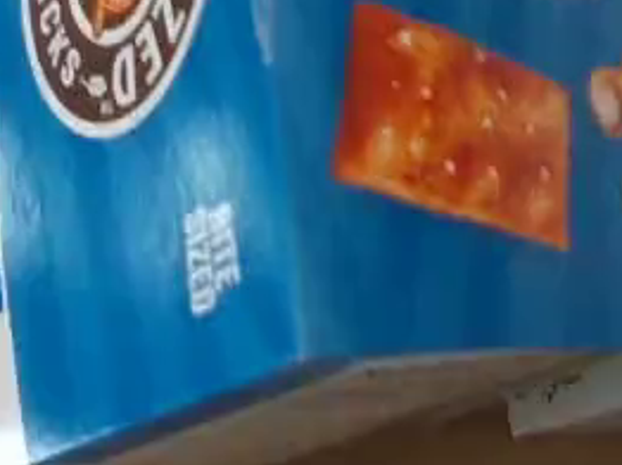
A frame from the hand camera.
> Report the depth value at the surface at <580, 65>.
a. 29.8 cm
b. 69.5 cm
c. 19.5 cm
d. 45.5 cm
c.
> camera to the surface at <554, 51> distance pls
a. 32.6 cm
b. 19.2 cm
b.
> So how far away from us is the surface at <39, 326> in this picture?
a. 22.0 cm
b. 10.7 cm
a.
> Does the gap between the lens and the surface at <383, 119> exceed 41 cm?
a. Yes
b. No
b.
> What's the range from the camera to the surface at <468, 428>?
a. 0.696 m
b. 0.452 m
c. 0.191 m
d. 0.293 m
b.
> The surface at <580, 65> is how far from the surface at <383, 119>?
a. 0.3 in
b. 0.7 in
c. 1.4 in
c.
